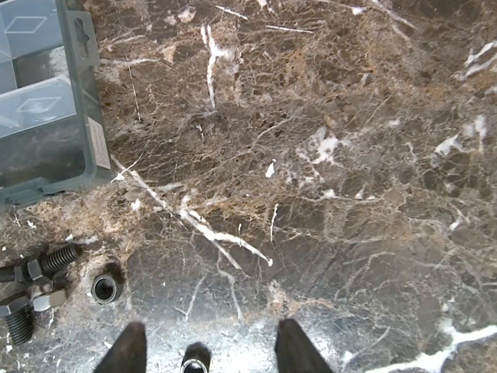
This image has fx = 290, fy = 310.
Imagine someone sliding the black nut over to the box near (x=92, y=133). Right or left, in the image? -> Left
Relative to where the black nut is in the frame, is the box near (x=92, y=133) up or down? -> Up
